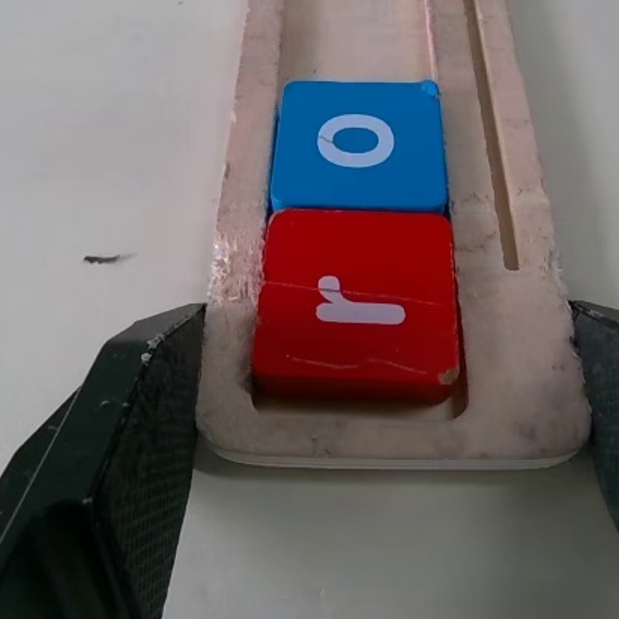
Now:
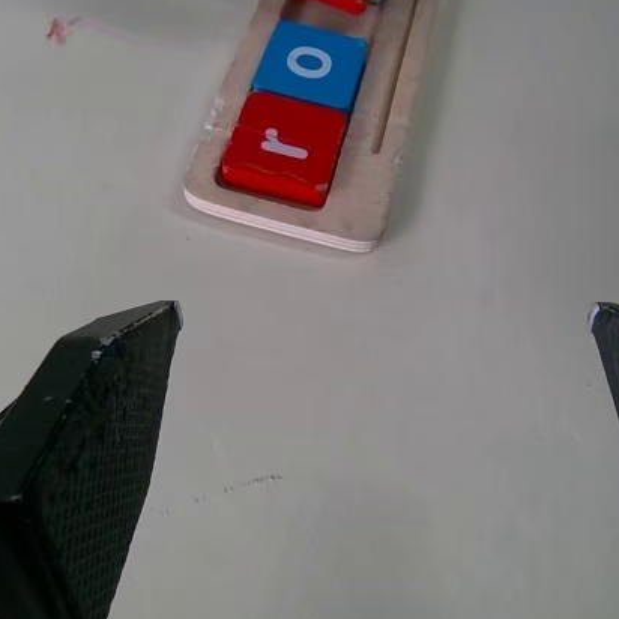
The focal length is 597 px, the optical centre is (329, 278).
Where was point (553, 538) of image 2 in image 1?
out of view
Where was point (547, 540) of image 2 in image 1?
out of view
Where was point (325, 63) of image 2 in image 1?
moved
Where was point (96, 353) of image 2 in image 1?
on the gripper
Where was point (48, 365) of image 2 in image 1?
on the gripper
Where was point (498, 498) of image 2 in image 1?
out of view
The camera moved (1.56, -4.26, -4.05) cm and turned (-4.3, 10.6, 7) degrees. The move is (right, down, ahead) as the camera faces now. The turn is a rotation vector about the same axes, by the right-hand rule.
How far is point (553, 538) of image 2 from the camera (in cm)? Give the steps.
In image 1: out of view, so can't triangulate
Estimated depth: about 14.9 cm
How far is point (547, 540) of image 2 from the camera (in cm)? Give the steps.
In image 1: out of view, so can't triangulate
Estimated depth: about 14.9 cm
